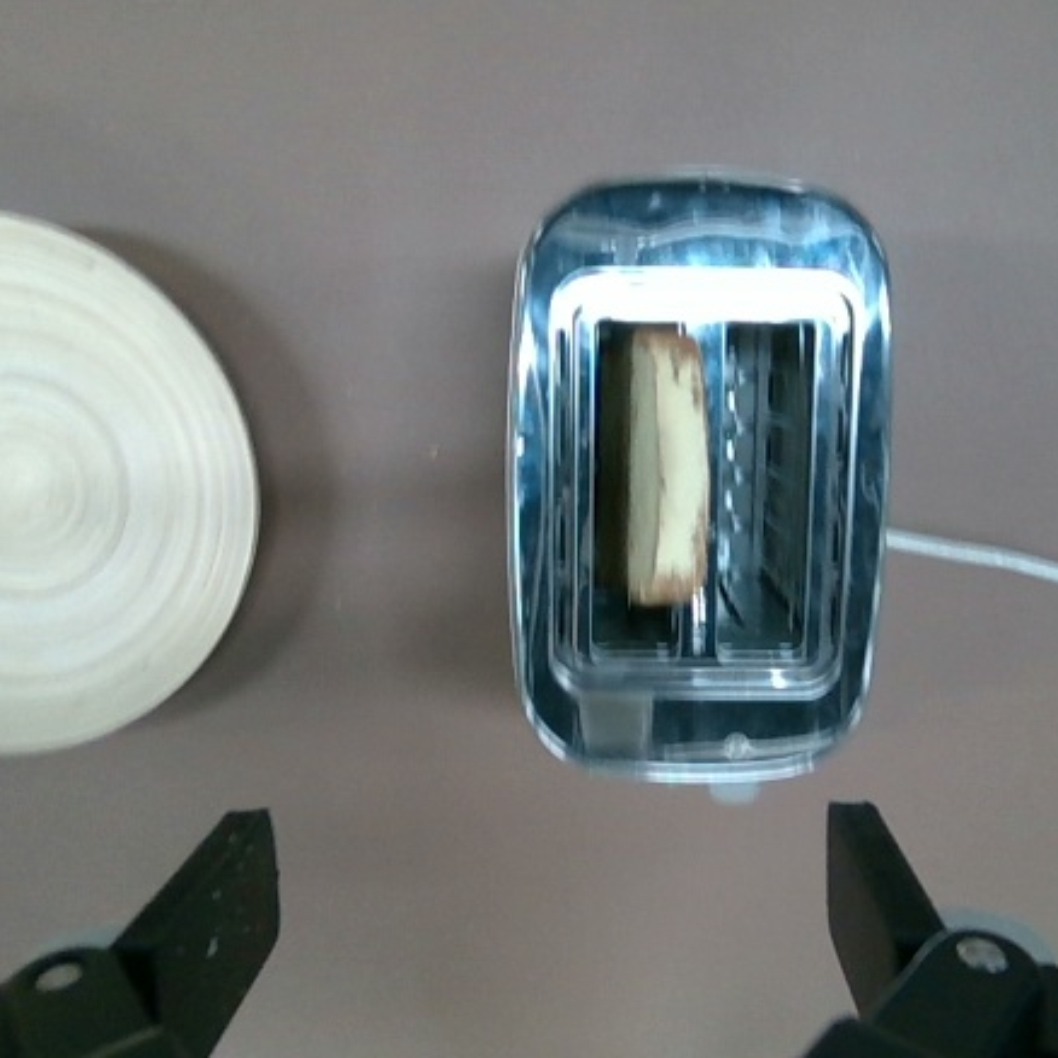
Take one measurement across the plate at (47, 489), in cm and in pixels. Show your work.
Actual span ≈ 29.5 cm
Edge pixels: (47, 225), (47, 747)
Span in the image = 747 - 225 = 522 px
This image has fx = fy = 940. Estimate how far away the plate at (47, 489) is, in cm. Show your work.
Distance from the camera = focal length · actual span / span in the image = 940 · 29.5 / 522 = 53.1 cm
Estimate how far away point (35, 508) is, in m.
0.54
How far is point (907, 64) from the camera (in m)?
0.53
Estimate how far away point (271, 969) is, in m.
0.59
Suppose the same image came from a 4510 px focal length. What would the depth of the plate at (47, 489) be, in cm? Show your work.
Distance from the camera = focal length · actual span / span in the image = 4510 · 29.5 / 522 = 254.9 cm
